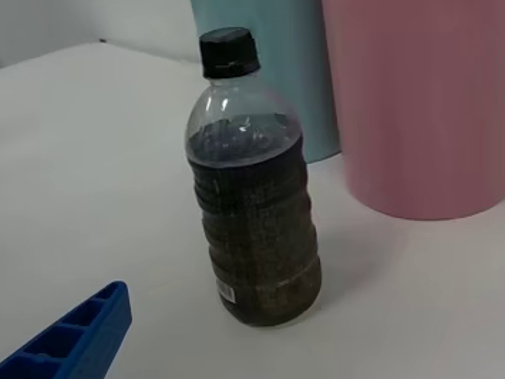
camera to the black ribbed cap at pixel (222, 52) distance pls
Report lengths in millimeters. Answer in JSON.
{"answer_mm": 298}

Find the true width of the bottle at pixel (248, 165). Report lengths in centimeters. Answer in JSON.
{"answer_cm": 6.5}

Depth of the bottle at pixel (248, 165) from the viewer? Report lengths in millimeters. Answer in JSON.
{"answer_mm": 305}

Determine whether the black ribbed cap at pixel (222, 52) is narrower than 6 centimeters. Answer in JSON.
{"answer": true}

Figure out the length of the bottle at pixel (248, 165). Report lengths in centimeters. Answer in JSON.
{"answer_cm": 18.5}

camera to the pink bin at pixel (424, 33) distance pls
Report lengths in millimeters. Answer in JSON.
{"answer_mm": 375}

